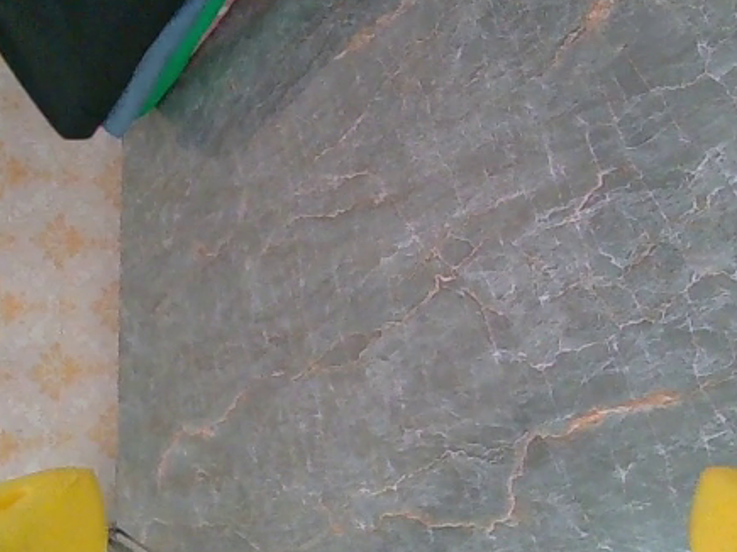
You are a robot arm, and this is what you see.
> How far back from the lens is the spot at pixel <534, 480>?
~30.8 cm
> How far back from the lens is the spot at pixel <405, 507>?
~37.1 cm
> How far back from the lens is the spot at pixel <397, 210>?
~37.7 cm
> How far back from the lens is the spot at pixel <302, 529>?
~44.3 cm
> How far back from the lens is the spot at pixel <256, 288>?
~48.8 cm
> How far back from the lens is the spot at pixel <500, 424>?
~32.2 cm
